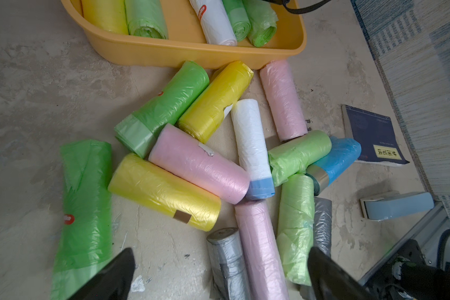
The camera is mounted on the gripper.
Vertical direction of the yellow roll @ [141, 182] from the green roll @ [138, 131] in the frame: down
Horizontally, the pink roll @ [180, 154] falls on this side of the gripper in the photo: left
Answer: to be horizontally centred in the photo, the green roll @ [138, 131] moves right.
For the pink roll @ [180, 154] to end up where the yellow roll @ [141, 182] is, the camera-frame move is 3.8 centimetres to the left, 2.8 centimetres down and 1.8 centimetres back.
